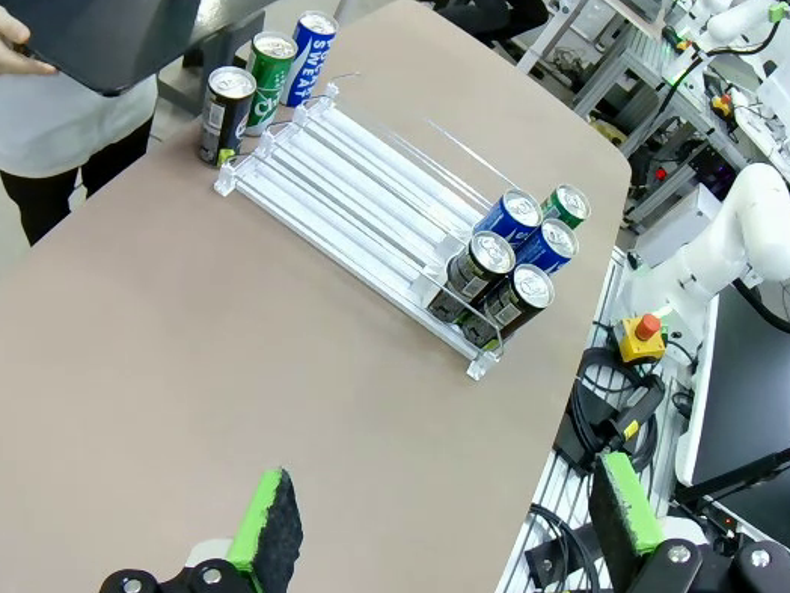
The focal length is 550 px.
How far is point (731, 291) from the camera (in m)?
1.143
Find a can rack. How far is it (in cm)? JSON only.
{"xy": [358, 190], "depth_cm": 67.4}
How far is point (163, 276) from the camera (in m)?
0.519
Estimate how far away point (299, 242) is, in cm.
60.8
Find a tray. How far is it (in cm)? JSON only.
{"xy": [109, 20], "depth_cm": 49.1}
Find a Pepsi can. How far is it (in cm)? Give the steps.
Position in the image: (514, 216)
Endpoints: (494, 205), (527, 238)
Size in pixels = √((527 − 494)² + (238 − 205)²) = 47 px
Physical size ≈ 5.1 cm
Distance from the camera = focal length × physical size ÷ size in pixels = 550 × 5.1 ÷ 47 = 59.7 cm
